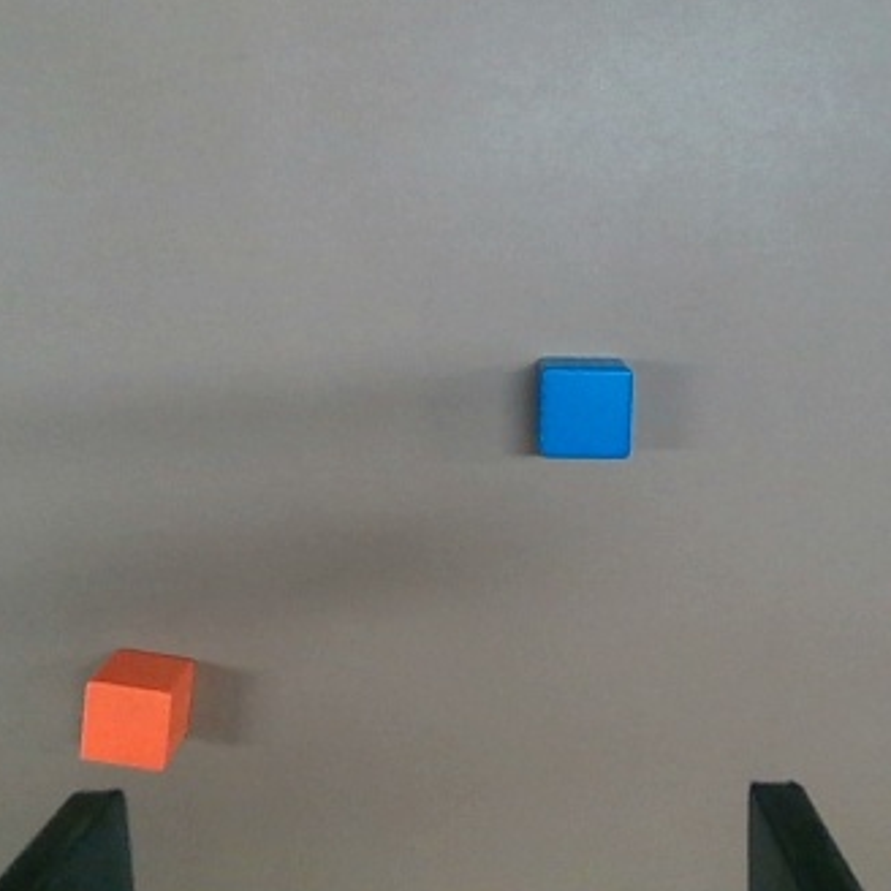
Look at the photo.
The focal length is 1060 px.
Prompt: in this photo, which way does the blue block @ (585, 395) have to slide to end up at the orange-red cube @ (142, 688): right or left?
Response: Left

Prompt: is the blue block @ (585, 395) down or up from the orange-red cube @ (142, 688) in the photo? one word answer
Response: Up

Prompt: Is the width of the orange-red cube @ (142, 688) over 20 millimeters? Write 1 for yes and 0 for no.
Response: 1

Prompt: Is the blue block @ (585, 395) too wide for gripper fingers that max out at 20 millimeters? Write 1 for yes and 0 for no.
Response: 1

